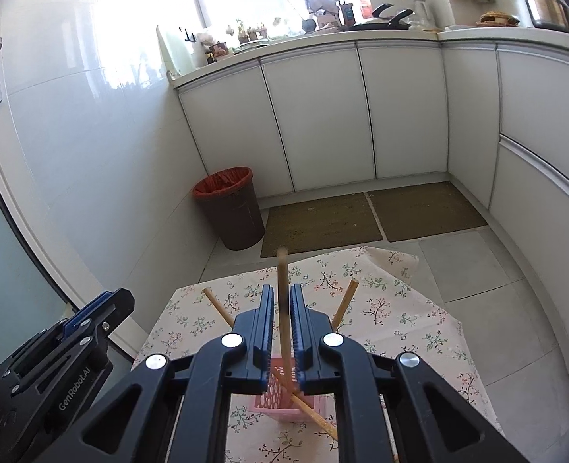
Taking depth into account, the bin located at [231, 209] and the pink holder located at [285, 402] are 0.778m apart.
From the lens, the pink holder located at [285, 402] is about 0.251m away.
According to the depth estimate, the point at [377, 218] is 1.013m from the camera.
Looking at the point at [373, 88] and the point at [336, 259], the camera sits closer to the point at [336, 259].
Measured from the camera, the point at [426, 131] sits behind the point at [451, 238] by 0.130m.
